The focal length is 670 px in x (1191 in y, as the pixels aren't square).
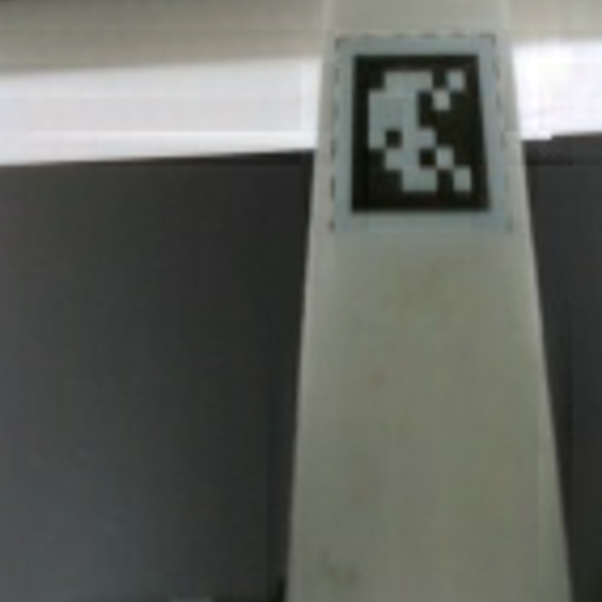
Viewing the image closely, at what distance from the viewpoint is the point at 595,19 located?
0.679ft

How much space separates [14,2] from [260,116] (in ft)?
0.307

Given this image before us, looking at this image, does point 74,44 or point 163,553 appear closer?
point 74,44

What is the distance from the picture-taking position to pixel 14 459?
0.364 metres

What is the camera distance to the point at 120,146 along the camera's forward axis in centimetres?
23.5

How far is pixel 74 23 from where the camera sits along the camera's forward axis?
0.786 feet

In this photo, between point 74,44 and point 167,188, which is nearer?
point 74,44

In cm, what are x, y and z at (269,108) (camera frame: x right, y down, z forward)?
(-1.0, -3.6, 22.4)

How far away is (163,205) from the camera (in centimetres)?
28.6

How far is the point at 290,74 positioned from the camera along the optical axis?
8.61 inches

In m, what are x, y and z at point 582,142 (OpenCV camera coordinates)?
(0.109, -0.035, 0.250)

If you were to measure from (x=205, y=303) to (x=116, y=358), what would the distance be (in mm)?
50

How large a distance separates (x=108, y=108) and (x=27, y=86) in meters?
0.026

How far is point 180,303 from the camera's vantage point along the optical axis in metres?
0.307

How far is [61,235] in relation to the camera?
29.7 centimetres

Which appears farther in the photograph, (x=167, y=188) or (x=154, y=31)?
(x=167, y=188)

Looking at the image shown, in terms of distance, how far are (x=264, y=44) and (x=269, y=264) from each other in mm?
80

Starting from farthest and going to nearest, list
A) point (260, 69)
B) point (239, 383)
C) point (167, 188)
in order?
point (239, 383) > point (167, 188) > point (260, 69)

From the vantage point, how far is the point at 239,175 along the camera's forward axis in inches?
10.82

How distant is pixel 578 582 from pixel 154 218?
0.834 ft

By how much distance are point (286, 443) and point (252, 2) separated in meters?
0.145

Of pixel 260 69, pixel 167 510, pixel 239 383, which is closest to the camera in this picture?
pixel 260 69

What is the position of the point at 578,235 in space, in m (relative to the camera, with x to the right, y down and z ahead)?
(0.115, -0.015, 0.267)
